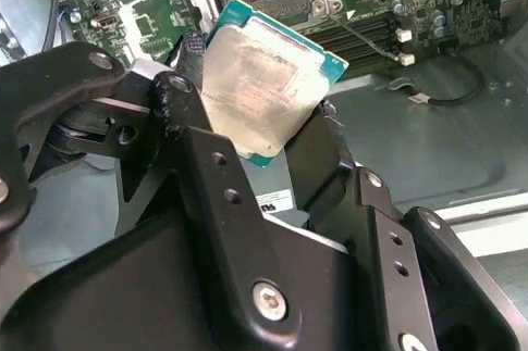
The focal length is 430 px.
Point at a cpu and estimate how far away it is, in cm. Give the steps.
Pixel: (254, 84)
Edge pixels: (203, 56), (308, 117)
Span in the image = sqrt((308 - 203)^2 + (117 - 56)^2) = 121 px
True span ≈ 4.1 cm
Depth = focal length * true span / span in the image = 430 * 4.1 / 121 = 14.6 cm
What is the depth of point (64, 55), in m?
0.10
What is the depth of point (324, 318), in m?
0.07
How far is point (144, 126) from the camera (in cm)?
10.8
